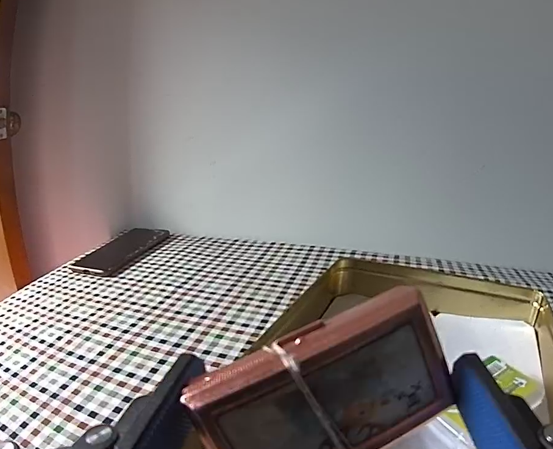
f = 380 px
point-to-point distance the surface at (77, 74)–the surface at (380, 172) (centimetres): 55.1
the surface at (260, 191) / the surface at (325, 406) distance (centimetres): 46.6
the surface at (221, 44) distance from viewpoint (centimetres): 48.9
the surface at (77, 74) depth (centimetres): 57.2
